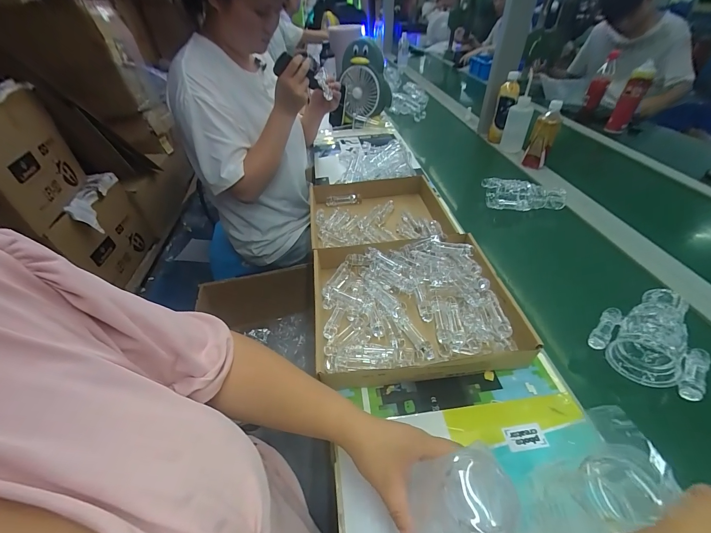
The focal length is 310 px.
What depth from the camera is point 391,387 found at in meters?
0.448

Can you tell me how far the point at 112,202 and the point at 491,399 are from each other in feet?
6.103

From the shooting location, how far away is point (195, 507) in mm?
189

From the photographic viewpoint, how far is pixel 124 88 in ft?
5.579

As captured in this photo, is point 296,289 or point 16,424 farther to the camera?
point 296,289

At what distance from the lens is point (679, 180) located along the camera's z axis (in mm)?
912

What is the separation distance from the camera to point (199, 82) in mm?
646

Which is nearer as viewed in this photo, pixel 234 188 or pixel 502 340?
pixel 502 340

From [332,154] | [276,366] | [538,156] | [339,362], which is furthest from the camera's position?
[332,154]

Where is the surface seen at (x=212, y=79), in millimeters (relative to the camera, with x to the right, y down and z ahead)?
(-311, -406, 666)

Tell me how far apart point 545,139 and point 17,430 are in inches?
43.65

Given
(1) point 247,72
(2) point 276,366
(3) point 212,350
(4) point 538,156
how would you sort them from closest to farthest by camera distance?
(3) point 212,350 → (2) point 276,366 → (1) point 247,72 → (4) point 538,156

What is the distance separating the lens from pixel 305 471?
0.460 meters

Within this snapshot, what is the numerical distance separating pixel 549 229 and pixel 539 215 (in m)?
0.043

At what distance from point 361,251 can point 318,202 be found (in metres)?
0.275

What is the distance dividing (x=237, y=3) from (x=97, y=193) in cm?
114.8

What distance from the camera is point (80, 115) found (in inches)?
51.31

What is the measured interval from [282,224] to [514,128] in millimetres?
819

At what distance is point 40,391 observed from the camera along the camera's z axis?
6.73 inches

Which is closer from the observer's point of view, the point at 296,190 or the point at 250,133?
the point at 250,133

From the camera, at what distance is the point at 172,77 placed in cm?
65.6

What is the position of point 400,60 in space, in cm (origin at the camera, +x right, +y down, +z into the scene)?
(33.4, -152.3, 226.8)

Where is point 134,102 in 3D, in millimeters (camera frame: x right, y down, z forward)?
(-1267, -938, 1761)
